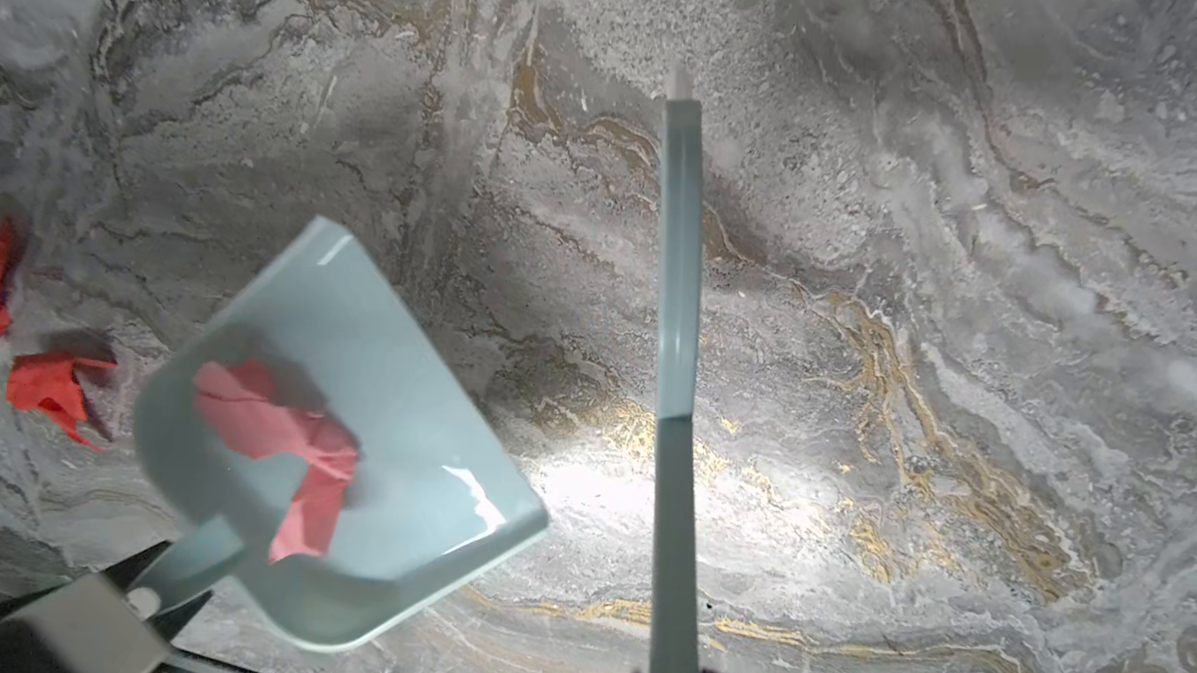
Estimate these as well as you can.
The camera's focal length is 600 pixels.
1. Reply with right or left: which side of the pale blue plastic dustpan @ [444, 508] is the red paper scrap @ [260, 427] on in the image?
left
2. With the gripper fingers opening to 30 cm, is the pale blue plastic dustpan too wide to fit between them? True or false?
false
